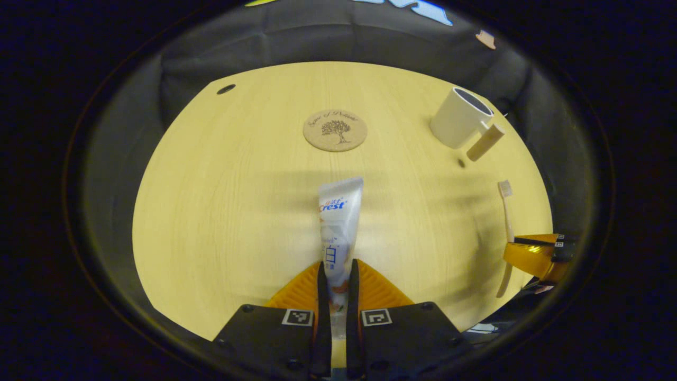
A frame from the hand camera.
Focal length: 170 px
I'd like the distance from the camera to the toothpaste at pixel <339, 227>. About 112 mm
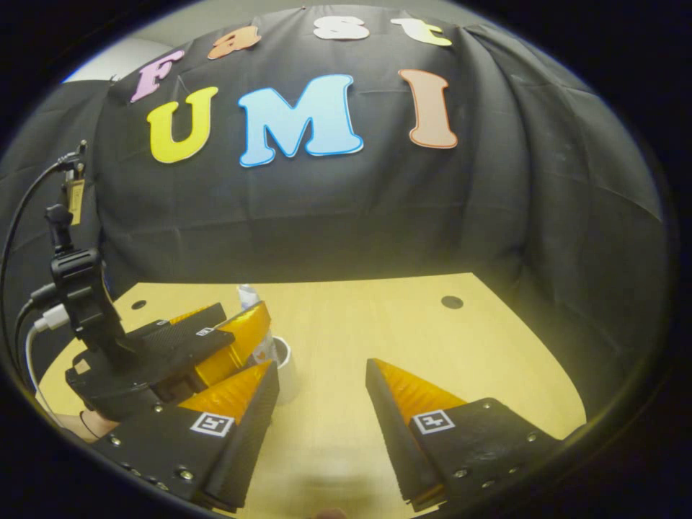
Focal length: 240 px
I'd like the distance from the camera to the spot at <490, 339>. About 345 mm
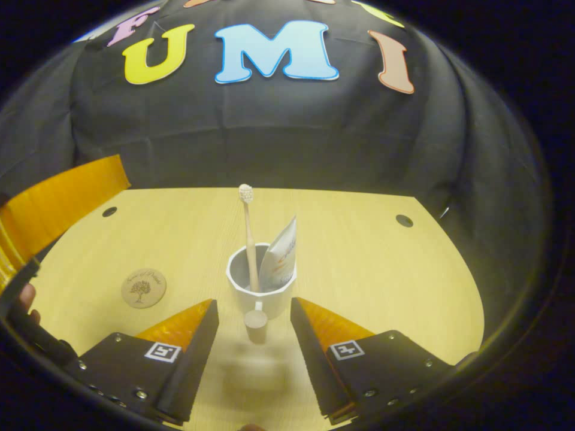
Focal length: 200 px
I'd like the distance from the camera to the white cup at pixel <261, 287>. About 201 mm
